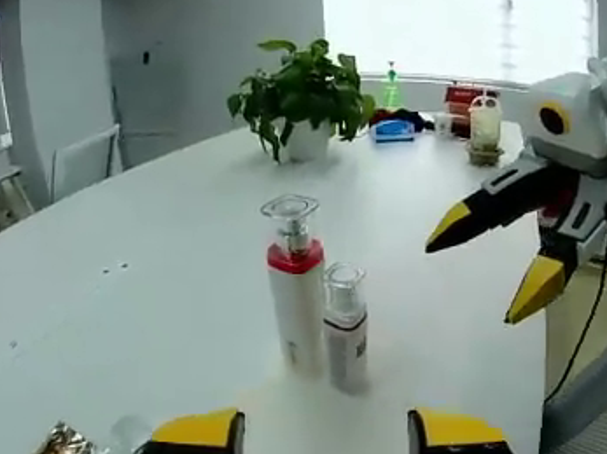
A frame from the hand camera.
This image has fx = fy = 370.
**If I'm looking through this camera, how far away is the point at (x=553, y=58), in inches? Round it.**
About 67 inches.

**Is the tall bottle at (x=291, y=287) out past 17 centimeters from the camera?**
Yes.

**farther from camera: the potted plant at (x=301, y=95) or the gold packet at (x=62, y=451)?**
The potted plant is farther.

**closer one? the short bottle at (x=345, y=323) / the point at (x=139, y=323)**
The short bottle at (x=345, y=323).

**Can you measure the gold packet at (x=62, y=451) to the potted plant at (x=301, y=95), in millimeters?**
861 millimeters or so.

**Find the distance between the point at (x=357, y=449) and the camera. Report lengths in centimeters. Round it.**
I'd say 26 centimeters.

